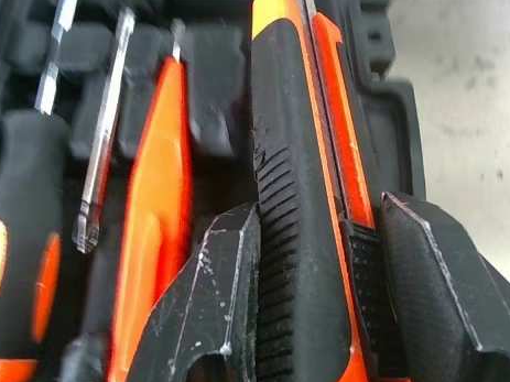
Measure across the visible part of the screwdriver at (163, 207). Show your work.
True span ≈ 1.7 cm
Edge pixels: (127, 204), (191, 211)
Span in pixels = √((191 − 127)² + (211 − 204)²) = 64 px
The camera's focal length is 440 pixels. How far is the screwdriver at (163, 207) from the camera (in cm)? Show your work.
Depth = focal length × true span ÷ span in pixels = 440 × 1.7 ÷ 64 = 11.7 cm
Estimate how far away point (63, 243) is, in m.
0.126
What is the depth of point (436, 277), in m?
0.066
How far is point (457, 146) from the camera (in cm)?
16.3
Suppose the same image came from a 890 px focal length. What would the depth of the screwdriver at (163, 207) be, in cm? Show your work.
Depth = focal length × true span ÷ span in pixels = 890 × 1.7 ÷ 64 = 23.6 cm
